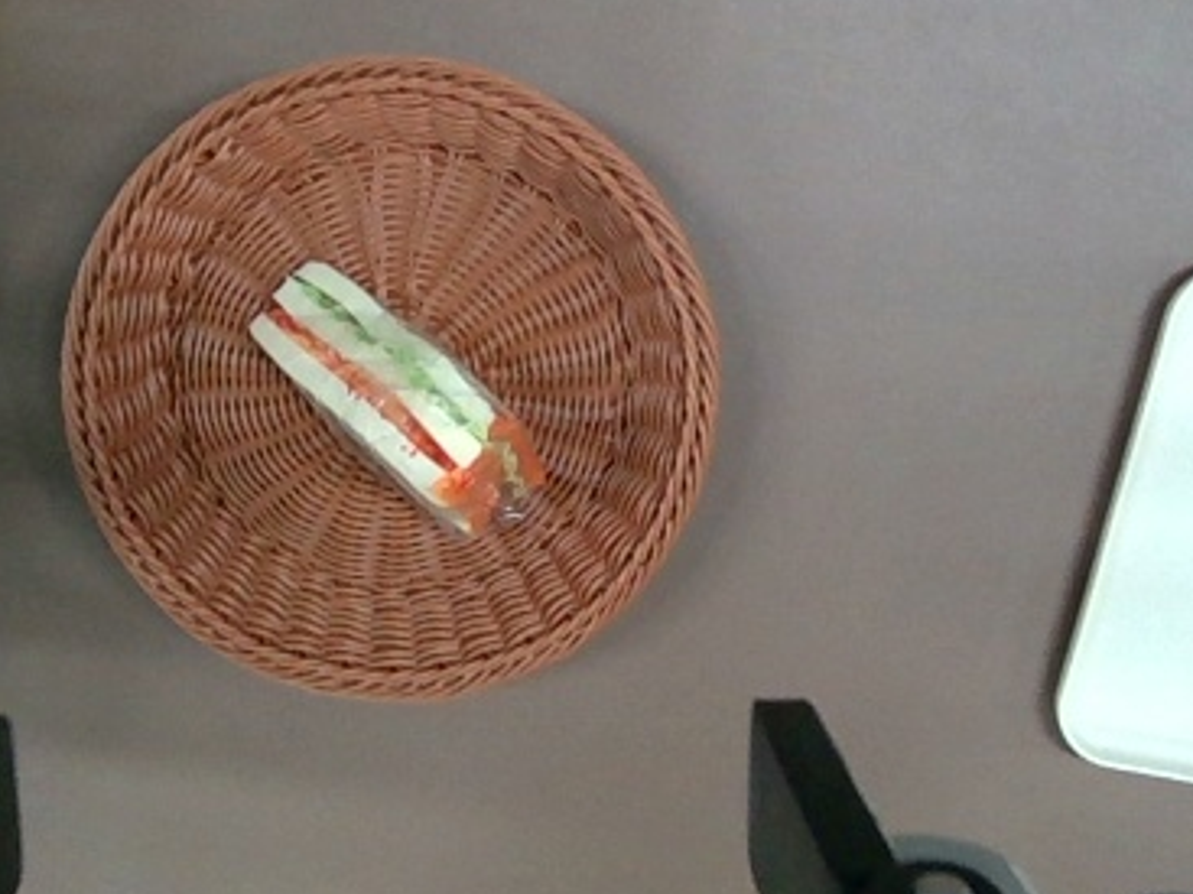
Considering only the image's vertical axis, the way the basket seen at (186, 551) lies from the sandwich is down.
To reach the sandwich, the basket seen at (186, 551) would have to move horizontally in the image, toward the right.
